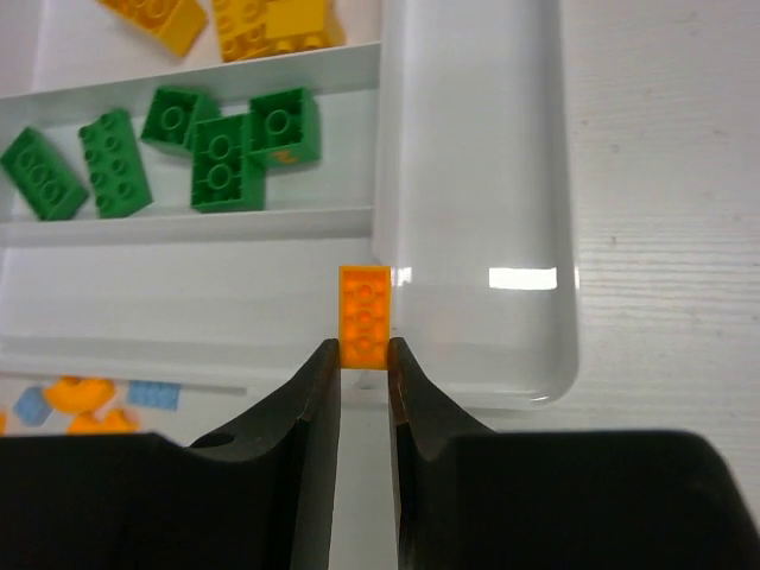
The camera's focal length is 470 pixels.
1. If the green brick at [38, 171] were knocked straight sideways toward the farther of the photo's left and right edges, which edge would it head for, left or right? Format: JSON
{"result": "right"}
2. Sweeping the green brick at [38, 171] closer to the orange brick at [365, 285]: fingers go on which side of the green brick at [38, 171], right or left, in the camera view? Format: JSON
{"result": "left"}
3. Rotating the picture 90 degrees counterclockwise, which would sit farther left, the orange brick at [365, 285] or the green brick at [38, 171]? Format: JSON
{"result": "the green brick"}
